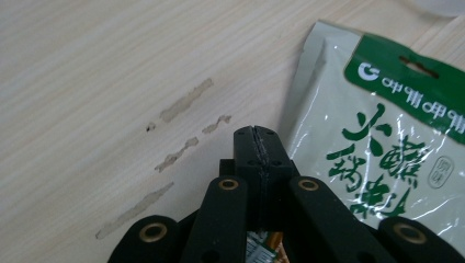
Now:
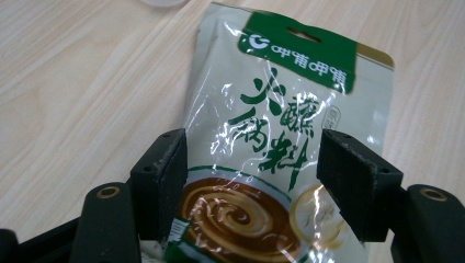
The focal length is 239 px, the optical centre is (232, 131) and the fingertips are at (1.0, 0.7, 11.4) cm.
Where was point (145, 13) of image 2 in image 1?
[412, 19]
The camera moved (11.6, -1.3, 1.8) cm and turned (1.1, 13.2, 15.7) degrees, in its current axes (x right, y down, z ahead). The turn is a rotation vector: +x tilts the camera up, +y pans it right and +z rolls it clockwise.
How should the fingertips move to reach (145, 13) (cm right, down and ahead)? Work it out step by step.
In image 1: (412, 19)
Lens distortion: small
With the camera's turn undone = (412, 19) rotated by (-1.1, -13.2, -15.7) degrees = (307, 5)
Disparity in x = 307 - 145 = 162 px
Pixels from centre = 307 - 232 = 75 px
Depth = (focal length * move right - pixels from centre * move ahead) / disparity = (239 * 11.6 - 75 * 1.8) / 162 = (2772.4 - 135) / 162 = 2637.4 / 162 = 16.3 cm
Right of the camera = (x - centre x) * depth / focal length = (145 - 232) * 16.3 / 239 = -5.9 cm
Down from the camera = (y - centre y) * depth / focal length = (13 - 131) * 16.3 / 239 = -8.0 cm
From the fingertips = (right, down, depth) - fingertips = (-5.9, -8.0, 16.3) - (1.0, 0.7, 11.4) = (-6.9, -8.7, 4.9) cm
Between the fingers? no
